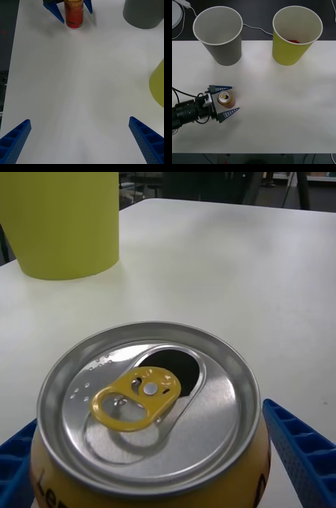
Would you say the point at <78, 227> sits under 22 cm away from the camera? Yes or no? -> No.
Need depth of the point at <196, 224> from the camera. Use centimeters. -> 63.3 cm.
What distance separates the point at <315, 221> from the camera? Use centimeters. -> 64.4 cm.
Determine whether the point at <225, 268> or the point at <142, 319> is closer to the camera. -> The point at <142, 319>.
